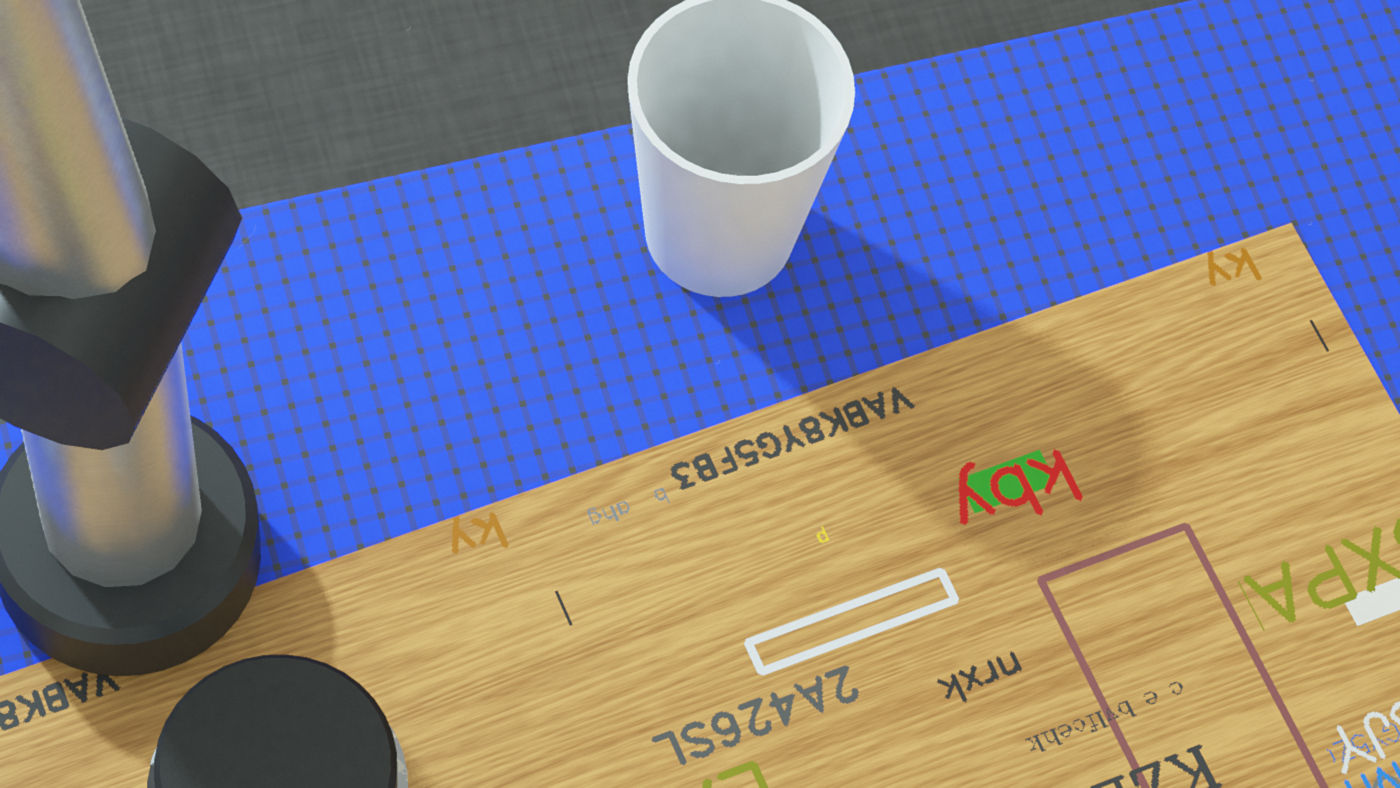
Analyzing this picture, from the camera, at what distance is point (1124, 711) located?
1243 millimetres

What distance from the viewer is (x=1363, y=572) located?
127.4 cm

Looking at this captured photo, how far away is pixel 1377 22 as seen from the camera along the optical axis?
54.47 inches

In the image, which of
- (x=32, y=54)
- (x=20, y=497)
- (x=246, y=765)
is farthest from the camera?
(x=20, y=497)

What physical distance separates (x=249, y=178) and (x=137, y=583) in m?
0.91

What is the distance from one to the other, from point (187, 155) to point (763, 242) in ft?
0.89

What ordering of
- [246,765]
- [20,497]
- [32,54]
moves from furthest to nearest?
1. [20,497]
2. [246,765]
3. [32,54]

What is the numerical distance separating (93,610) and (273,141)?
3.042 feet

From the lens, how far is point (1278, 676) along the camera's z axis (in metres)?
1.25

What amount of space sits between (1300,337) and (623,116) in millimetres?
858

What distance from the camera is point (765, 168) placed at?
1319 mm

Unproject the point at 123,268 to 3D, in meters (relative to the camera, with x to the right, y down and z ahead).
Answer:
(-0.165, -0.036, 1.031)

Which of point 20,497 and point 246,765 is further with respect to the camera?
point 20,497

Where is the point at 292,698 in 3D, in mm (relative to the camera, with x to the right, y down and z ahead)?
(-124, 93, 1101)

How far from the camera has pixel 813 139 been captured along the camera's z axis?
1.28 meters

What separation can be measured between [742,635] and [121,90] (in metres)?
0.96

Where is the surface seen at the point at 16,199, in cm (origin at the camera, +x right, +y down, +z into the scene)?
(-18.6, -5.3, 98.3)

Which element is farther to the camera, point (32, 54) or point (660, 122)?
point (660, 122)

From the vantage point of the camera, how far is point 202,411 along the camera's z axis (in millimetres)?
1272

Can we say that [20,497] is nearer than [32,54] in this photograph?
No

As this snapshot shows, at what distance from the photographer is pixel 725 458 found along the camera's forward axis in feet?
4.19

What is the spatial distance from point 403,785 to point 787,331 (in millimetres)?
270

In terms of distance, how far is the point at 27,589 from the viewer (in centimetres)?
119.8
